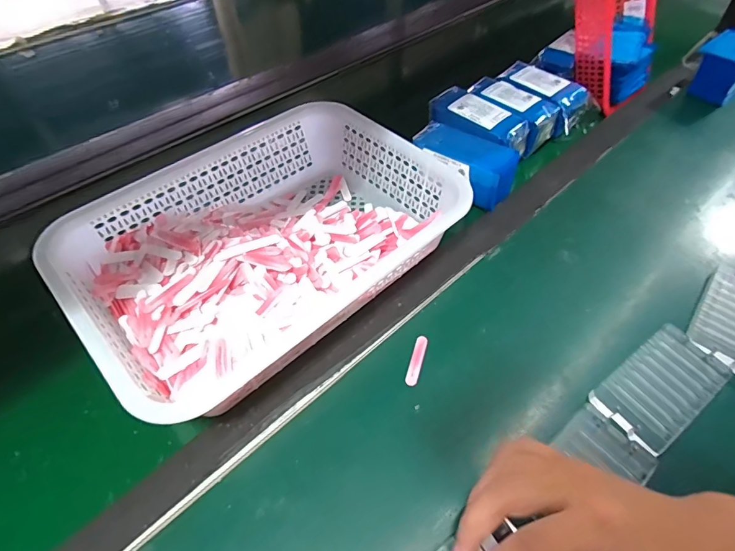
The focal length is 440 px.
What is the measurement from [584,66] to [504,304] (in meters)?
0.45

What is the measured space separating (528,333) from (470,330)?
0.06m

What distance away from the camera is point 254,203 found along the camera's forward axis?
54.6 cm

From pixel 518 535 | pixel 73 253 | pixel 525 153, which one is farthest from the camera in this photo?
pixel 525 153

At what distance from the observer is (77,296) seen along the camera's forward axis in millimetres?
387

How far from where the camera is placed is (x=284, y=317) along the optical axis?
393 millimetres

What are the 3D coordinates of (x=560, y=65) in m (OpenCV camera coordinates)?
(0.309, -0.335, 0.674)

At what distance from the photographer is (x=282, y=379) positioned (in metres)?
0.41

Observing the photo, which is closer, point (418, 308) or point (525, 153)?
point (418, 308)

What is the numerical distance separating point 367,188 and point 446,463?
0.34m

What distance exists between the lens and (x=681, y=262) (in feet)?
1.53

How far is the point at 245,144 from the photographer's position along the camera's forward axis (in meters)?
0.52

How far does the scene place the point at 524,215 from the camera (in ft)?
1.70

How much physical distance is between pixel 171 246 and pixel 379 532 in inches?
12.72

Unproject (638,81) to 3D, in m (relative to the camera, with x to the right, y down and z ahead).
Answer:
(0.423, -0.303, 0.650)

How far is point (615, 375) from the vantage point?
1.238 ft

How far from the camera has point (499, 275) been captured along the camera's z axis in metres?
0.46

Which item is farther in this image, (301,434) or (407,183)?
(407,183)

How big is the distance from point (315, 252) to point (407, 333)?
12.2 centimetres

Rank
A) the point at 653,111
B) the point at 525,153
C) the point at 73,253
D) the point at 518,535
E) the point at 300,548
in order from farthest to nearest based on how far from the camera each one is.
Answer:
the point at 653,111, the point at 525,153, the point at 73,253, the point at 300,548, the point at 518,535

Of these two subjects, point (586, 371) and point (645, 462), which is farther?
point (586, 371)

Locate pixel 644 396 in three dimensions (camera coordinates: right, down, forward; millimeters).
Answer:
(242, 106, 364)

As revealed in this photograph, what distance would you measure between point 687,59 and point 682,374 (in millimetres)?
646
